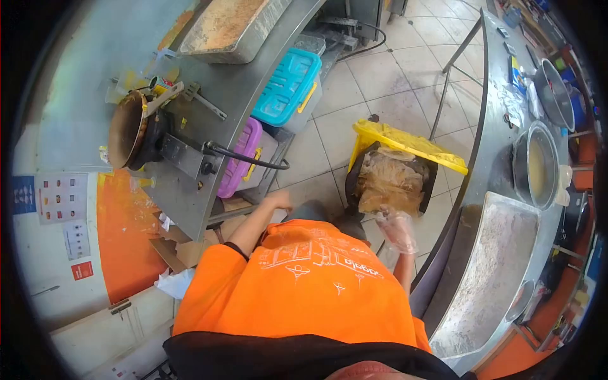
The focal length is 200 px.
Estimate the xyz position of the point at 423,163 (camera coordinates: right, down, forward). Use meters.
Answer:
(0.500, -0.120, 0.759)

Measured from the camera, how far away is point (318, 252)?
268mm

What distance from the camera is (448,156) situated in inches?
17.59

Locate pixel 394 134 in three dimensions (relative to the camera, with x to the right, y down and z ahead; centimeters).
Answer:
(29.9, -20.4, 63.5)

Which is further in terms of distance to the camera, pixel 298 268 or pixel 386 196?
pixel 386 196

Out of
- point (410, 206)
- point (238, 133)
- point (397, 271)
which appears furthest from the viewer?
point (410, 206)

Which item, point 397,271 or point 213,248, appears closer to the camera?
point 213,248

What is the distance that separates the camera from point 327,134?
1302 mm

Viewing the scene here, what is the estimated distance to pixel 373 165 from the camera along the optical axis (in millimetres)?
836

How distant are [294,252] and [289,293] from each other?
0.208 ft

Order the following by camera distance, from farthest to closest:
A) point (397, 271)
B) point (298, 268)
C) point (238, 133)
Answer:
point (238, 133) > point (397, 271) > point (298, 268)

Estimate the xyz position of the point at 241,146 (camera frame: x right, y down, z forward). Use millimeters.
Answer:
(-324, -208, 860)

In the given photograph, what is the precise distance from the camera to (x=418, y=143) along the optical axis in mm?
598

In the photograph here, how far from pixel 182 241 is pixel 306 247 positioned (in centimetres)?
114.8

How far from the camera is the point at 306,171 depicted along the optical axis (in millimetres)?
1333

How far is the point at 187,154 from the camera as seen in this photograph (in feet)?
1.728

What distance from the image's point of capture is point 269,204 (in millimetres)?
516

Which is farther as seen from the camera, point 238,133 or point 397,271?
point 238,133

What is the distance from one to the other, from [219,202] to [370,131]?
893 mm

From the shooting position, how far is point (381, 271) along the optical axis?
0.294 meters

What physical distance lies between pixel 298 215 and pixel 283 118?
42.8 cm

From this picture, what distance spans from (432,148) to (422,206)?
279 mm

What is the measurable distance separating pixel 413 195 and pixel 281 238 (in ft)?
2.041
